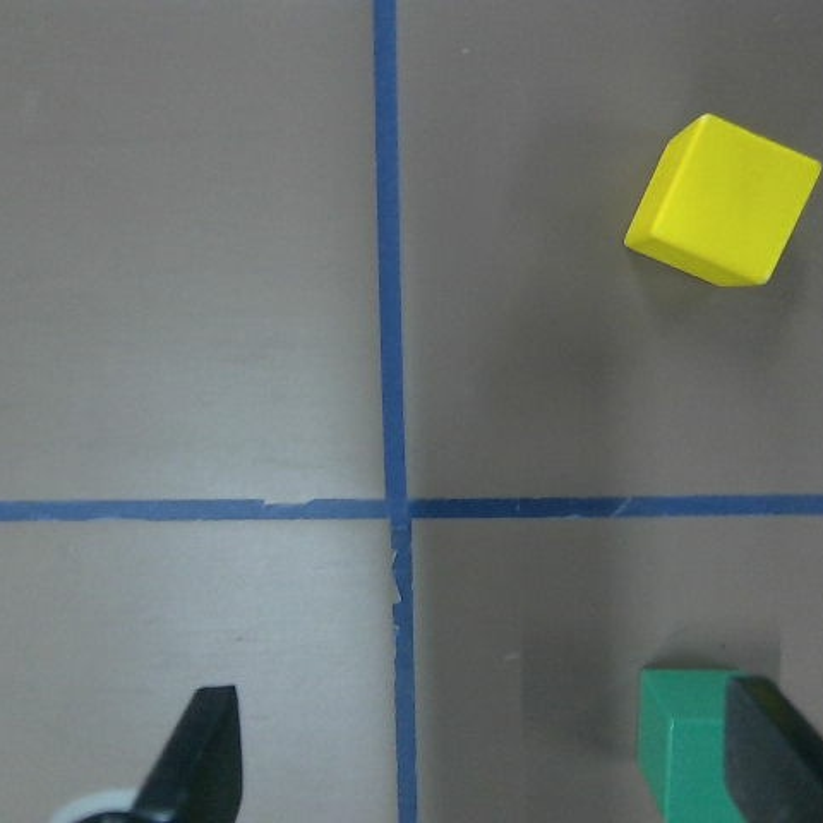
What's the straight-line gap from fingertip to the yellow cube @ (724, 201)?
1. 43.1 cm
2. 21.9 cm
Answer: 2
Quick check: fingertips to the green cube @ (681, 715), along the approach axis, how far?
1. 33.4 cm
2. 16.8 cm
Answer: 2
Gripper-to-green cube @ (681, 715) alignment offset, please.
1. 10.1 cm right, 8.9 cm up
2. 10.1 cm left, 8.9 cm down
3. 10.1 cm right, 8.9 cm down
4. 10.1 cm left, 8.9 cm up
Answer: 3
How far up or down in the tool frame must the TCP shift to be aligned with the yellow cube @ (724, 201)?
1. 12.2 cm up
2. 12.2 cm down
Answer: 1
